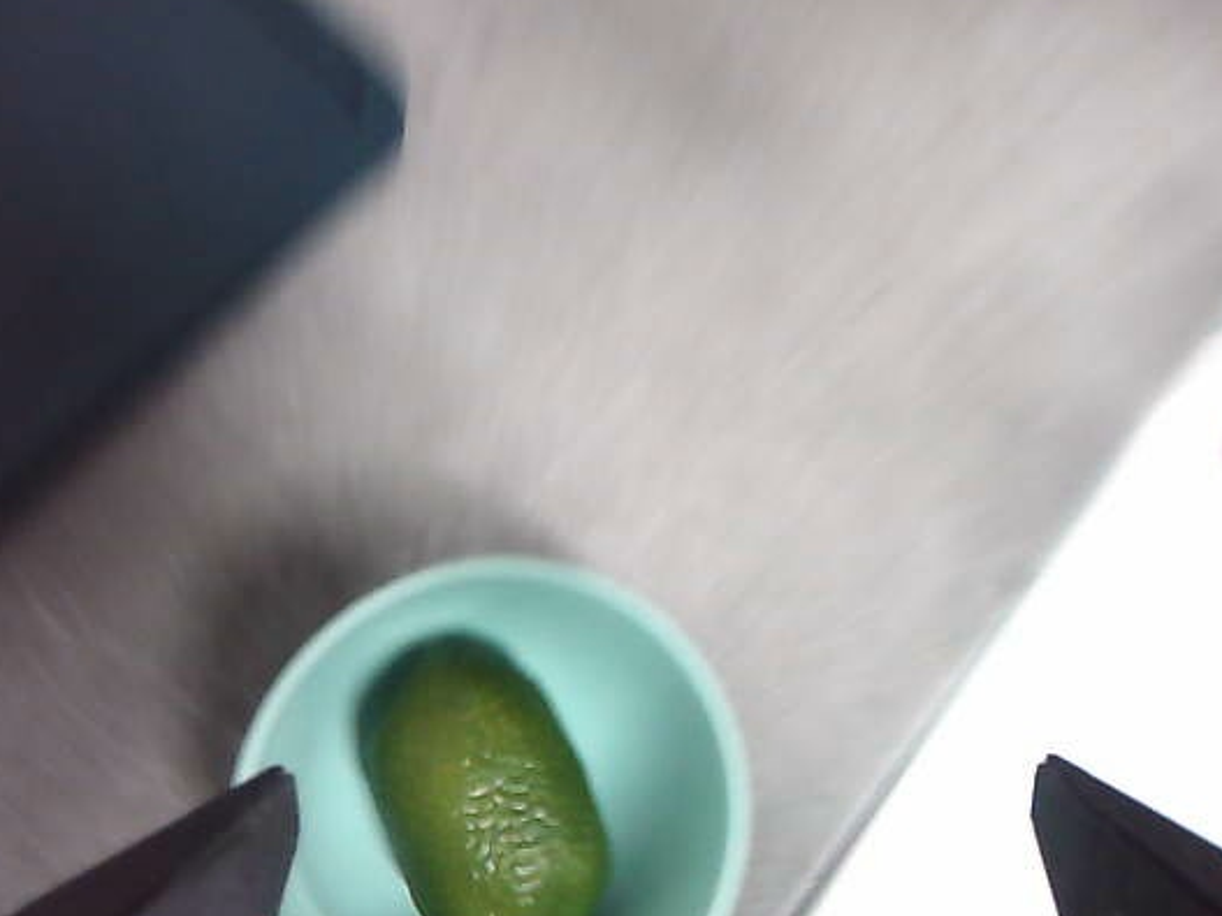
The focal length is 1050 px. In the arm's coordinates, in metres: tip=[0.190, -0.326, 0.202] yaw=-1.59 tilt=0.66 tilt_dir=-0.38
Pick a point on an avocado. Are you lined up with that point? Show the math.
Avocado: at (485, 801)
Spot straight below the gripper: (524, 802)
Gap right in the picture ≈ -0.009 m
Gap up in the picture ≈ 0.001 m
Picture right, in the arm's axes = (cos(yaw), sin(yaw)) = (cos(-1.59), sin(-1.59)) = (-0.019, -1.000)
Picture up, in the arm's axes = (-sin(yaw), cos(yaw)) = (1.000, -0.019)
Move = gap right × picture right + gap up × picture up = -0.009 × (-0.019, -1.000) + 0.001 × (1.000, -0.019) = (0.001, 0.009) m
New position = tip + move = (0.190, -0.326) + (0.001, 0.009) = (0.191, -0.317) m
Length of the move = √(0.001² + 0.009²) = 0.009 m
Lined up (within 0.02 m)? 0.009 < 0.02, so yes
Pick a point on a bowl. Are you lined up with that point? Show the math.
Bowl: at (675, 747)
Spot straight below the gripper: (524, 802)
Gap right in the picture ≈ 0.041 m
Gap up in the picture ≈ 0.014 m
Picture right, in the arm's axes = (cos(yaw), sin(yaw)) = (cos(-1.59), sin(-1.59)) = (-0.019, -1.000)
Picture up, in the arm's axes = (-sin(yaw), cos(yaw)) = (1.000, -0.019)
Move = gap right × picture right + gap up × picture up = 0.041 × (-0.019, -1.000) + 0.014 × (1.000, -0.019) = (0.013, -0.041) m
New position = tip + move = (0.190, -0.326) + (0.013, -0.041) = (0.203, -0.367) m
Length of the move = √(0.013² + (-0.041)²) = 0.043 m
Lined up (within 0.02 m)? 0.043 ≥ 0.02, so no
